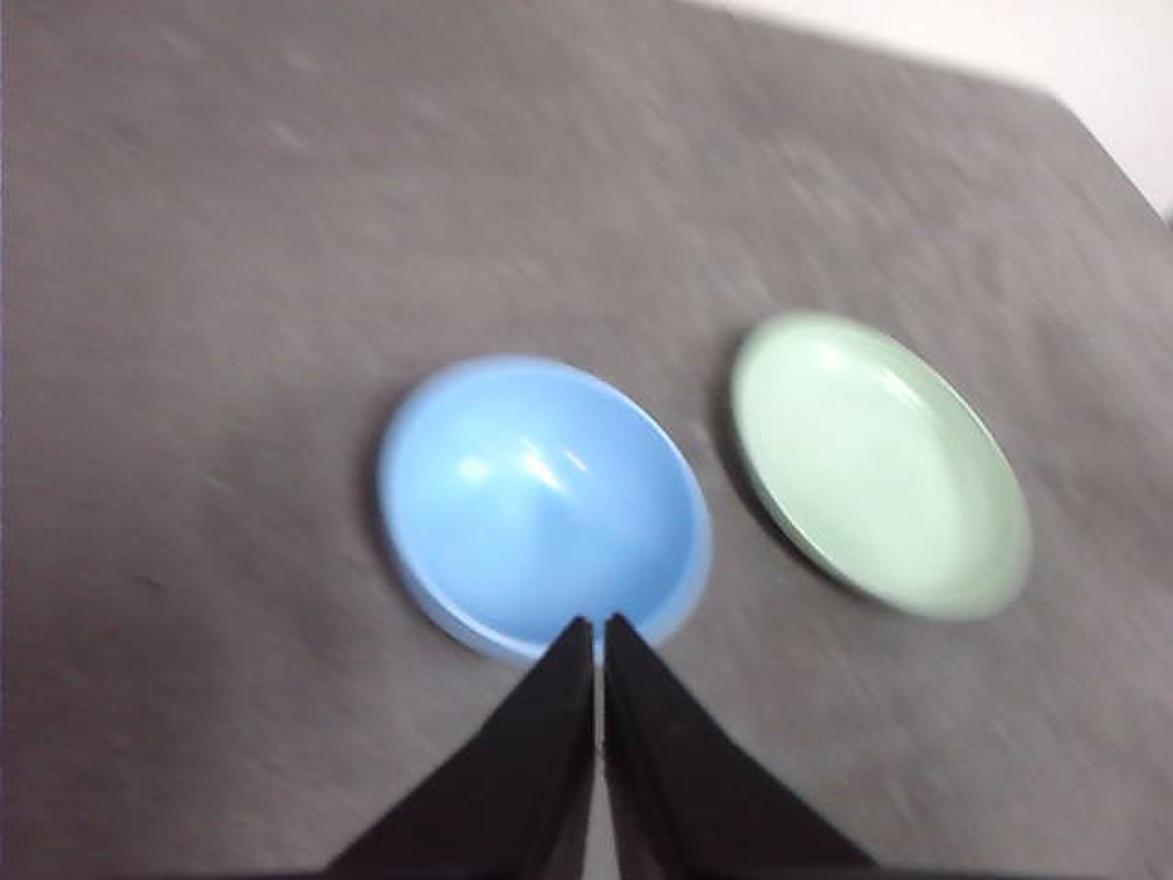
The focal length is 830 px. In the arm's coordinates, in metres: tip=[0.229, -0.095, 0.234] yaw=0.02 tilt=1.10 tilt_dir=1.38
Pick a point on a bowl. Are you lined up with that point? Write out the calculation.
Bowl: pixel (545, 505)
Spot straight below the gripper: below the image
Gap right in the image ≈ 0.048 m
Gap up in the image ≈ 0.168 m
Image right, in the arm's axes = (cos(yaw), sin(yaw)) = (cos(0.02), sin(0.02)) = (1.000, 0.020)
Image up, in the arm's axes = (-sin(yaw), cos(yaw)) = (-0.020, 1.000)
Move = gap right × image right + gap up × image up = 0.048 × (1.000, 0.020) + 0.168 × (-0.020, 1.000) = (0.045, 0.169) m
Target = tip + move = (0.229, -0.095) + (0.045, 0.169) = (0.274, 0.074) m
Distance to move = √(0.045² + 0.169²) = 0.175 m
Lined up (within 0.02 m)? 0.175 ≥ 0.02, so no
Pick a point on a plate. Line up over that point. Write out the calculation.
Plate: pixel (880, 461)
Spot straight below the gripper: below the image
Gap right in the image ≈ 0.265 m
Gap up in the image ≈ 0.265 m
Image right, in the arm's axes = (cos(yaw), sin(yaw)) = (cos(0.02), sin(0.02)) = (1.000, 0.020)
Image up, in the arm's axes = (-sin(yaw), cos(yaw)) = (-0.020, 1.000)
Move = gap right × image right + gap up × image up = 0.265 × (1.000, 0.020) + 0.265 × (-0.020, 1.000) = (0.260, 0.270) m
Target = tip + move = (0.229, -0.095) + (0.260, 0.270) = (0.489, 0.175) m
Distance to move = √(0.260² + 0.270²) = 0.375 m
Lined up before the move (within 0.02 m)? 0.375 ≥ 0.02, so no
